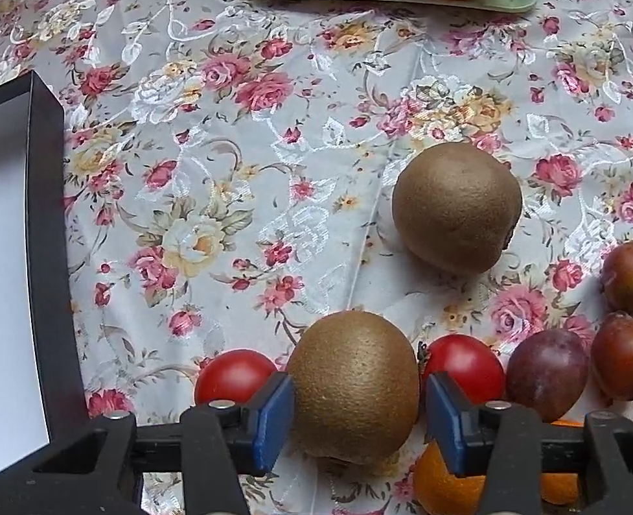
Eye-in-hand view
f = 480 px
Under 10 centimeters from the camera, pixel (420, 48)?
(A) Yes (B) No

B

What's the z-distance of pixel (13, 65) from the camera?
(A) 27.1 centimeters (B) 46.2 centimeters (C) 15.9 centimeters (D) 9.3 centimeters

A

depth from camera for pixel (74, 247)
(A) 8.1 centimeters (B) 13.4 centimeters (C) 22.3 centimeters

C

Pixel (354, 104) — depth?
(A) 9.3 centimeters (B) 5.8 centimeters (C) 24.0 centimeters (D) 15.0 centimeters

C

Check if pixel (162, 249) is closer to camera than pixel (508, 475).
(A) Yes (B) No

B

